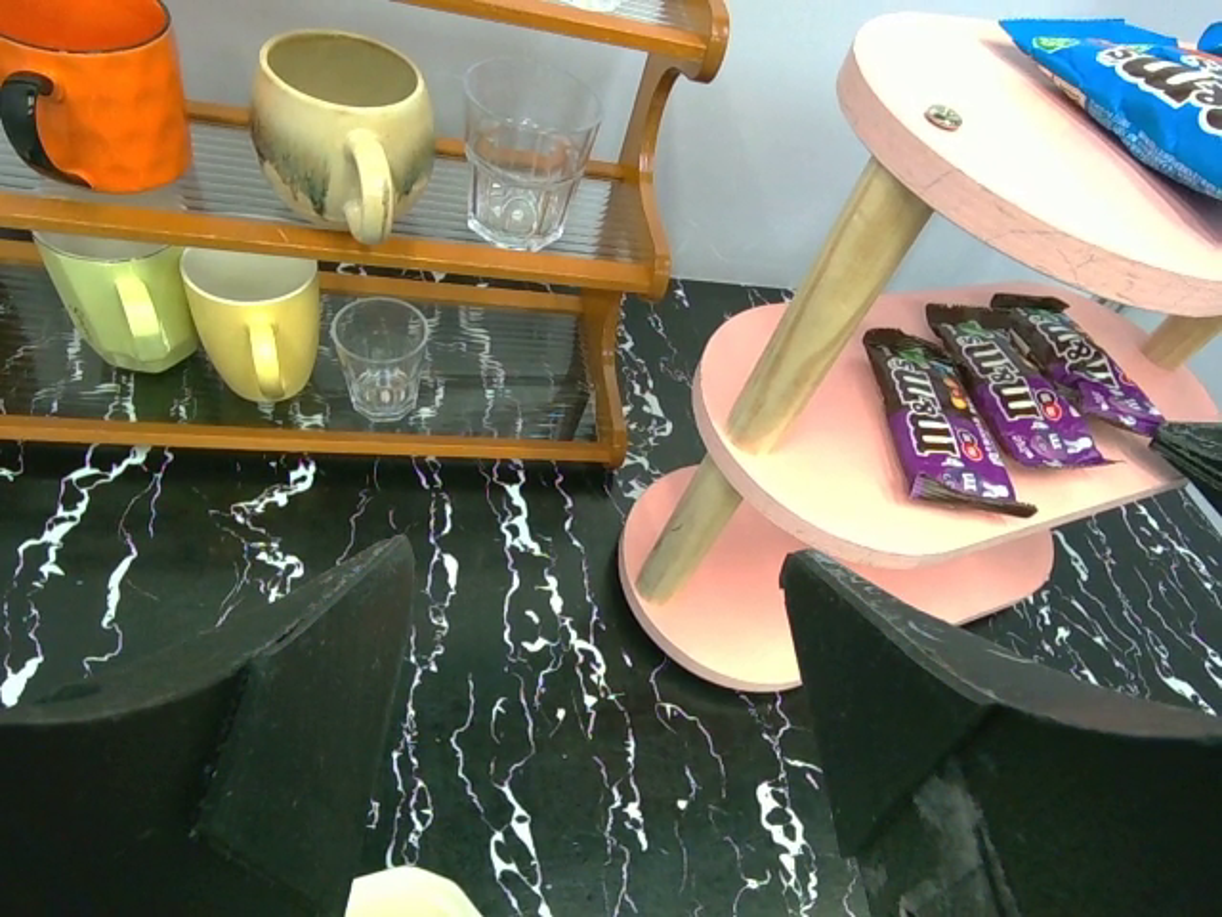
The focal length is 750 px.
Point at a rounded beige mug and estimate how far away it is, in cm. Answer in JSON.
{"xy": [340, 109], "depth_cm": 37.9}
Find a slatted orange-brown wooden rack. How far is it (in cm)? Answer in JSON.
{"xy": [562, 415], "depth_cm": 61.3}
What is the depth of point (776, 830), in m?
0.449
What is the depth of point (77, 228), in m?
0.400
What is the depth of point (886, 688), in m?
0.103
